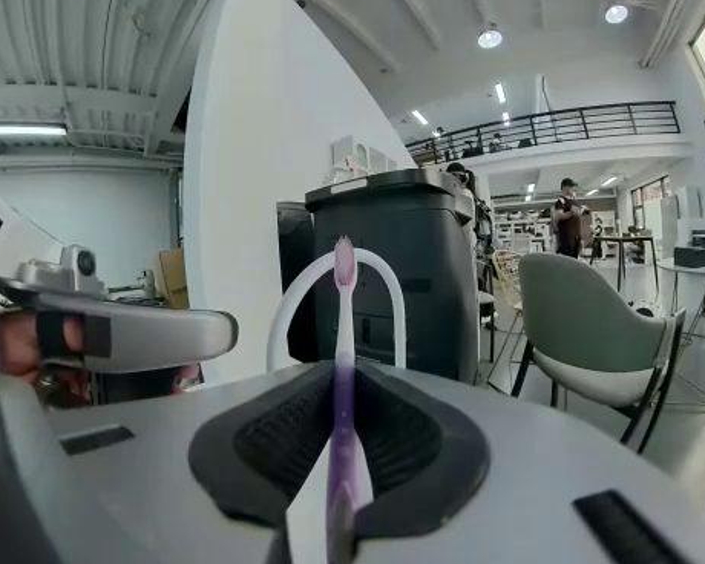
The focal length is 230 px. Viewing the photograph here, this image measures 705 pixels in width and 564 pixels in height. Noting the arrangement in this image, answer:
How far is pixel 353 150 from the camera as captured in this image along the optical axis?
1895 millimetres

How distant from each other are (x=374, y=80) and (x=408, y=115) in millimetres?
1514

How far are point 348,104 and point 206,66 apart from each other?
216.2 cm

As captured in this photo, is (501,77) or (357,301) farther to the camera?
(501,77)

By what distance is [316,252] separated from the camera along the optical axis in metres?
0.82

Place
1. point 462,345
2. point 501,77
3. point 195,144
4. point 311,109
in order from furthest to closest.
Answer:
point 501,77 → point 311,109 → point 462,345 → point 195,144

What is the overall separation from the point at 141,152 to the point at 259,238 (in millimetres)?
3587

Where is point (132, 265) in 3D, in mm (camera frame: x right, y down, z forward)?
(-2934, -111, 2384)

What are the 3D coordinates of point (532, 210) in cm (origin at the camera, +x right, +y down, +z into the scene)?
(405.9, -146.5, 428.7)

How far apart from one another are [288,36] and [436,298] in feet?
8.44

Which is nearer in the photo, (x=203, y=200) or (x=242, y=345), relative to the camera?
(x=203, y=200)

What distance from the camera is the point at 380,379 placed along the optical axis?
97 mm

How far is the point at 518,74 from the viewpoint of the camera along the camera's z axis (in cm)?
308.6

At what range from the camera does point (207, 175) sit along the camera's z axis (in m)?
0.49

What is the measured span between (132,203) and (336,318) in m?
3.50

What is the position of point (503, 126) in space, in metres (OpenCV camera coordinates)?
(3.543, -3.445, 4.051)

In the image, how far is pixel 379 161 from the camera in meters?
2.23

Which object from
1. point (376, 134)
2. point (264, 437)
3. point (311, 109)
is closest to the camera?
point (264, 437)

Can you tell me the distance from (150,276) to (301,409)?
235.8 cm

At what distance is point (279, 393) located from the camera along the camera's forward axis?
81 mm

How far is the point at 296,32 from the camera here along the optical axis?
145.7 cm

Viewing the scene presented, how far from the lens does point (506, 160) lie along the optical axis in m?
4.09
